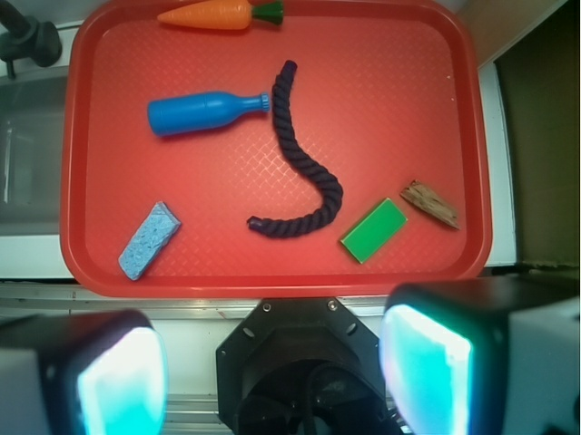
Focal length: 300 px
depth at pixel x=416, y=111: 12 inches
distance between the green block at x=373, y=231 and pixel x=227, y=142: 6 inches
viewer distance to the blue bottle: 11 inches
depth of the light-blue sponge: 11 inches
